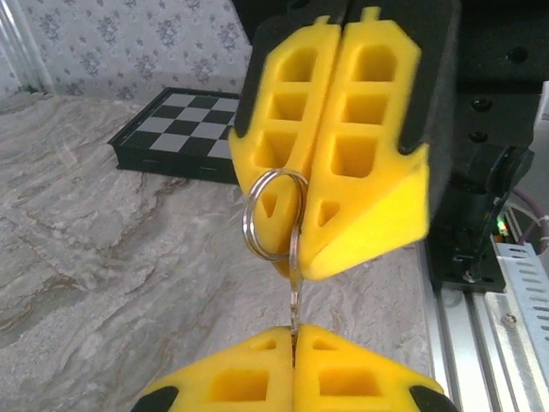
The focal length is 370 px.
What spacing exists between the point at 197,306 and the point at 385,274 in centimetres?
18.8

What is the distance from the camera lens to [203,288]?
1.194 feet

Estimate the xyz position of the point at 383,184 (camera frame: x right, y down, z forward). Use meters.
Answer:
(0.024, -0.005, 0.081)

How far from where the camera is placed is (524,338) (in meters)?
0.314

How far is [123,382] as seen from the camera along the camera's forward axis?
0.295 m

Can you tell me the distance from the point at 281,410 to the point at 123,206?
443 millimetres

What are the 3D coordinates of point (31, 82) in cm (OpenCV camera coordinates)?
(-49.8, -25.4, 77.1)

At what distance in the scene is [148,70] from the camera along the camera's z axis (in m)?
0.728

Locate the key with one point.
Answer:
(292,299)

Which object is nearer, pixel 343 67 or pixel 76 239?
pixel 343 67

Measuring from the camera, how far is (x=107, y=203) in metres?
0.464

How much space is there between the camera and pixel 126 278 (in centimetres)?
37.4

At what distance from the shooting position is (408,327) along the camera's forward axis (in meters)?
0.327

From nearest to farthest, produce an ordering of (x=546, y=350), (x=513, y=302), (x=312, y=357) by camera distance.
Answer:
(x=312, y=357)
(x=546, y=350)
(x=513, y=302)

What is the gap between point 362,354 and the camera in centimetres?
7.4

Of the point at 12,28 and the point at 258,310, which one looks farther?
the point at 12,28

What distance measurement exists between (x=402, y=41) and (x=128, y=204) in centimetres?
43.2

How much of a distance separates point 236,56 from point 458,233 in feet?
1.633
